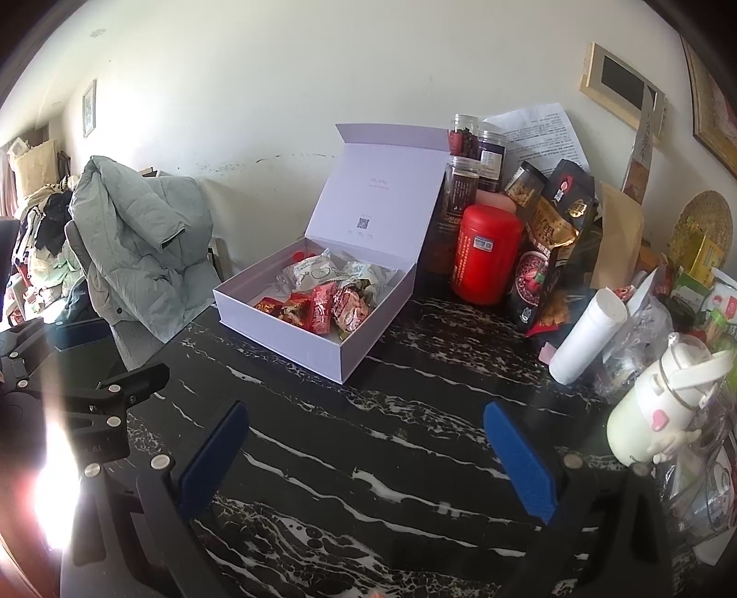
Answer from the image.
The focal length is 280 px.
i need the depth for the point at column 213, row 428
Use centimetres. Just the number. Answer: 8.0
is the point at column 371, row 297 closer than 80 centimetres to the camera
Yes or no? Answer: Yes
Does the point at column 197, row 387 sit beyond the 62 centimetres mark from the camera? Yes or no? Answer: No
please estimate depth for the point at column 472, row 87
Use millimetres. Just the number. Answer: 411
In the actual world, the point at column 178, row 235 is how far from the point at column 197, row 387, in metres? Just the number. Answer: 0.664
